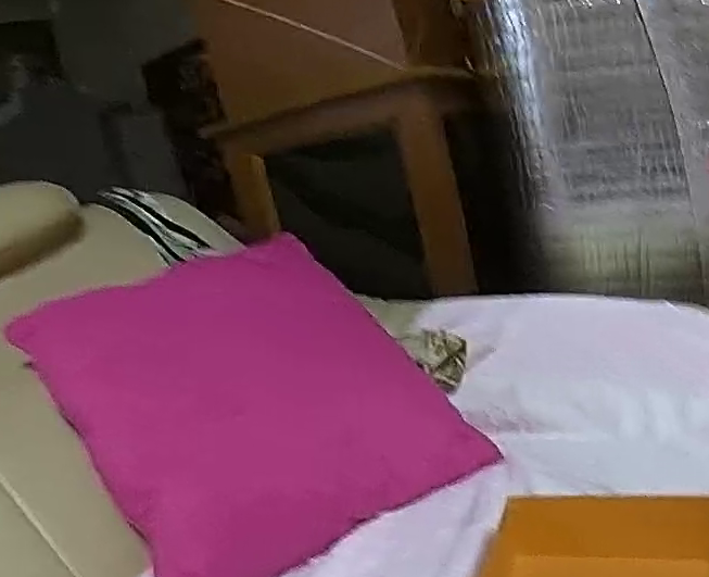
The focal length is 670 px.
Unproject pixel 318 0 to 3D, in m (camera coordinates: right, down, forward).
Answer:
(-0.048, -0.507, 1.085)

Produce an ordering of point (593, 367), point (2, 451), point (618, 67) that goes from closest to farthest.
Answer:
point (2, 451) → point (593, 367) → point (618, 67)

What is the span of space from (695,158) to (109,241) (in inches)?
39.25

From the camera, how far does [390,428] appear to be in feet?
2.16

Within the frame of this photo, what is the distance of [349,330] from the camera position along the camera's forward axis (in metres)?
0.74

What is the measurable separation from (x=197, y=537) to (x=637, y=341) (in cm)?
58.5

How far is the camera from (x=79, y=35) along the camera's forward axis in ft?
15.79

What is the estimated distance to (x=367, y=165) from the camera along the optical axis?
115.2 cm

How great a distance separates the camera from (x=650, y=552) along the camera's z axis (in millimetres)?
458

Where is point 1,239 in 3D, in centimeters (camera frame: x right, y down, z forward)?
(-44.6, -8.5, 77.7)

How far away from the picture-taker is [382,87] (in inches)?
42.54

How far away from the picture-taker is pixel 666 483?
57.7cm

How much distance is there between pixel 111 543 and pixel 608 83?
1079 millimetres

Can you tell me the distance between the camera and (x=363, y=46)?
1.08 meters

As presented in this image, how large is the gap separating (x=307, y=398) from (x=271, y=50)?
744mm

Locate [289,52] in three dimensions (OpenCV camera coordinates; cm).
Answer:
(-10.3, -42.5, 113.5)

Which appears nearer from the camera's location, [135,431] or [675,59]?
[135,431]

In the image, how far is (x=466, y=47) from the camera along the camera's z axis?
1238 millimetres

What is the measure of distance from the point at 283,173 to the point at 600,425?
73.7 centimetres

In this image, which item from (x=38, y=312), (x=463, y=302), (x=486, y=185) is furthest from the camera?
(x=486, y=185)

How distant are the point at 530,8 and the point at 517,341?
66.1 cm

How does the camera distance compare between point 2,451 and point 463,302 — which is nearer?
point 2,451

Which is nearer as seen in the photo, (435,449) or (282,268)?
(435,449)
